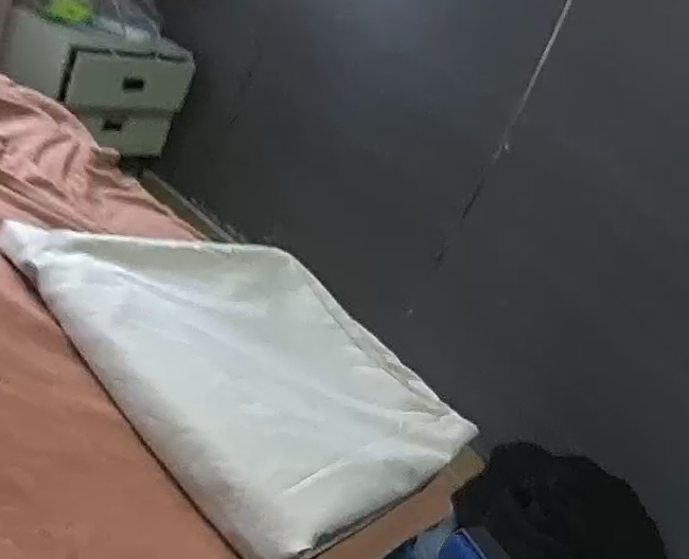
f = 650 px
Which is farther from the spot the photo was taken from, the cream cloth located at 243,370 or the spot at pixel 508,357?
spot at pixel 508,357

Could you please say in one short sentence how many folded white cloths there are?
There is one folded white cloth.

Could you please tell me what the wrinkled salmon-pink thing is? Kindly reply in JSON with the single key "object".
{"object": "bed sheet"}

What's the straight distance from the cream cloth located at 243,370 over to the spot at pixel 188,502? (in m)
0.14

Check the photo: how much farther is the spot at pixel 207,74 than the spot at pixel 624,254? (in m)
0.54

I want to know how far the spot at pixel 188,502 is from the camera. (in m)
0.46

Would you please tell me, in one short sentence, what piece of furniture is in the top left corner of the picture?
It is a small whitish drawer unit.

